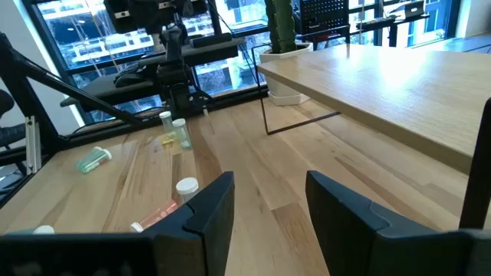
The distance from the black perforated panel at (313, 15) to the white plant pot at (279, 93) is 1878 mm.
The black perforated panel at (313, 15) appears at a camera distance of 2197 mm.
